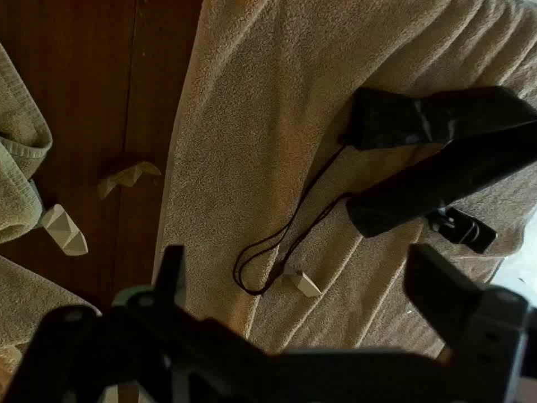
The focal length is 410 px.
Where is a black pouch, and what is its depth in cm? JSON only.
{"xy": [452, 151], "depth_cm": 55.9}
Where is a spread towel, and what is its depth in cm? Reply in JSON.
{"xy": [245, 139], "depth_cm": 49.9}
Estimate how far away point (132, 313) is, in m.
0.11
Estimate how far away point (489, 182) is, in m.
0.55
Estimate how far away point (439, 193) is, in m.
0.55
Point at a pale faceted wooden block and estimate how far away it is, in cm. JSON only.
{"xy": [67, 230], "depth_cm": 48.4}
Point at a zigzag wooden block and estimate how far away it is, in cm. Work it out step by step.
Position in the image: (129, 178)
Edges: (97, 190), (155, 166)
Size in the image = √((155 - 97)² + (190 - 166)²) = 63 px
True size ≈ 7.2 cm
Depth = focal length × true size / size in the image = 410 × 7.2 / 63 = 46.9 cm
